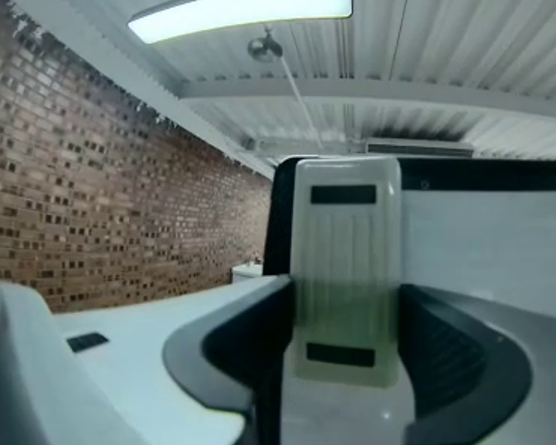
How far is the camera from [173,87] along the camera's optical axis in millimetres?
2150

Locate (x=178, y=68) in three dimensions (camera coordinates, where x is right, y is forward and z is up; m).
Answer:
(-1.104, 1.967, 1.447)

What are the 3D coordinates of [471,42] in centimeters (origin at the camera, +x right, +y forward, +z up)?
(125.7, 83.2, 117.1)

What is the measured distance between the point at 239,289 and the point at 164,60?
2601 mm

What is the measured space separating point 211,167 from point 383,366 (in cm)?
316.5

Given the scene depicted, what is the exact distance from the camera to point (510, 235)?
0.278 feet

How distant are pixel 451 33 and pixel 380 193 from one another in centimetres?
174.1

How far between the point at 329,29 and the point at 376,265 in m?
1.69

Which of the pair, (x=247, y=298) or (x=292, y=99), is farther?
(x=292, y=99)

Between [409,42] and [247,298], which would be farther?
[409,42]

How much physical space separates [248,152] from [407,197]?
12.045 feet

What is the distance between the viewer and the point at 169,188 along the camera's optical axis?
7.923 feet

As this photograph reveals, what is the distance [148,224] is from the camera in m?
2.24

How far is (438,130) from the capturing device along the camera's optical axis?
2.22 meters

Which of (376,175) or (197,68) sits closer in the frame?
(376,175)

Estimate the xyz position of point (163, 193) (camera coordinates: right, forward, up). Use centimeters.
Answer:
(-118.9, 235.3, 25.3)

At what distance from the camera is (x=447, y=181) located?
10.6 cm

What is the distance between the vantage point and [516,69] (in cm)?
85.7

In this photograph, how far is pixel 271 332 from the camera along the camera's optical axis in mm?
94

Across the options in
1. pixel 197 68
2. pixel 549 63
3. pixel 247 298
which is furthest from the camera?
pixel 197 68

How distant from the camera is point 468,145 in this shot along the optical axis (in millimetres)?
2074

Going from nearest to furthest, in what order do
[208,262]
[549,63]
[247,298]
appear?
[247,298] → [549,63] → [208,262]
